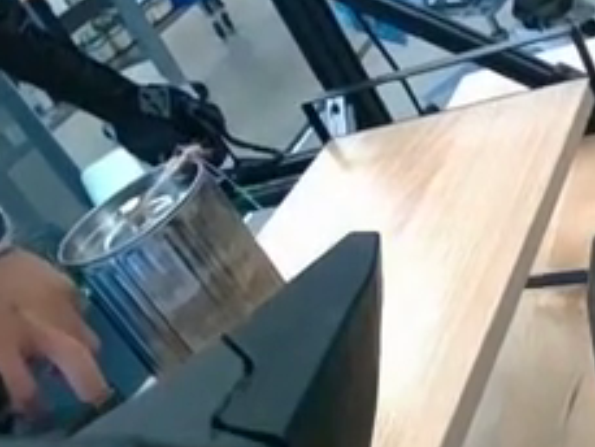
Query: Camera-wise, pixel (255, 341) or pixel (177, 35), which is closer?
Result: Pixel (255, 341)
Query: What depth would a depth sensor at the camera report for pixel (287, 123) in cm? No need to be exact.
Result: Approximately 361 cm
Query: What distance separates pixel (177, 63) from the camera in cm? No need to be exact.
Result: Approximately 474 cm
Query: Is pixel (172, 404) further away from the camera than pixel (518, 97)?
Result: No
